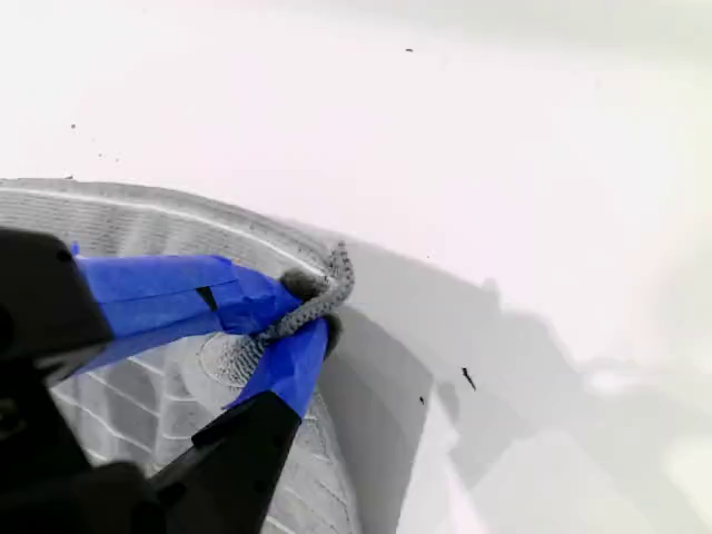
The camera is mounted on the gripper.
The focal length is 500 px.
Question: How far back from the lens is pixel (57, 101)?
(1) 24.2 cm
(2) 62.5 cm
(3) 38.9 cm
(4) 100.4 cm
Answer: 1

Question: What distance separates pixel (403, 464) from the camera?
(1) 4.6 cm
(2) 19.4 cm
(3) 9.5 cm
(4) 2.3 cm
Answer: 2

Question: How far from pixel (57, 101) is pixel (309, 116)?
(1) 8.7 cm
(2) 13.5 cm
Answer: 2

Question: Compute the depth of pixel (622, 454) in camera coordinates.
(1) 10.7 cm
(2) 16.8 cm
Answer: 2

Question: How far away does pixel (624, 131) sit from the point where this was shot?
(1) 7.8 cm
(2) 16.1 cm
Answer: 2

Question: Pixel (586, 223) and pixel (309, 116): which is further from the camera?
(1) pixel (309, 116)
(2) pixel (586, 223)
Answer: 1

